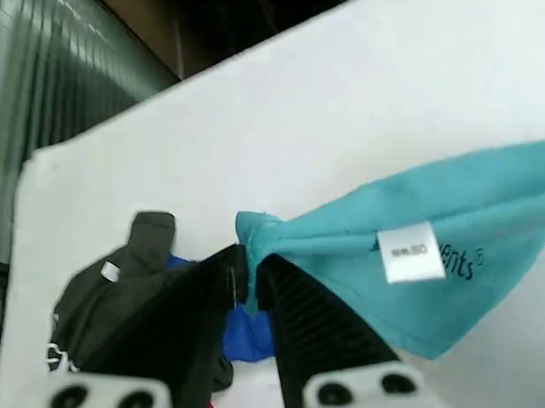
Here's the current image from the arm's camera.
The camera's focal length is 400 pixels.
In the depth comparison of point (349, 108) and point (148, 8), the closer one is point (349, 108).
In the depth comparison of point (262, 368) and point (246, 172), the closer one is point (262, 368).
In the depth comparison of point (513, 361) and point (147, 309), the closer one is point (147, 309).
